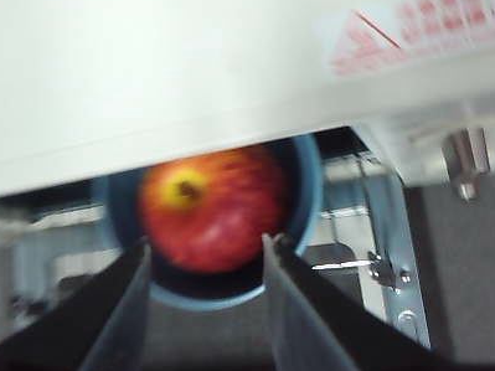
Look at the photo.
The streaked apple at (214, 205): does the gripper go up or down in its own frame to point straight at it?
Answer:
Down
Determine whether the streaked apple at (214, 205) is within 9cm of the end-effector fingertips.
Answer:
No
